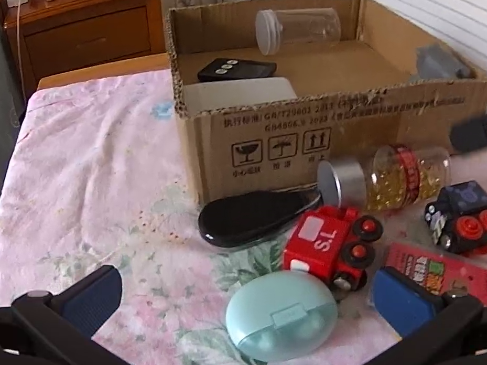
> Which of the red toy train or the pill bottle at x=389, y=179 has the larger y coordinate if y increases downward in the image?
The red toy train.
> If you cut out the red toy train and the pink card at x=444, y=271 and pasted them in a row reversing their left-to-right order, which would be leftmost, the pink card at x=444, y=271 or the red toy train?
The pink card.
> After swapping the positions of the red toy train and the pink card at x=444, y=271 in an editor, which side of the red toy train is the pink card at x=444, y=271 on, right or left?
Left.
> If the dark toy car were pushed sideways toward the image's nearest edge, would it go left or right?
Right.
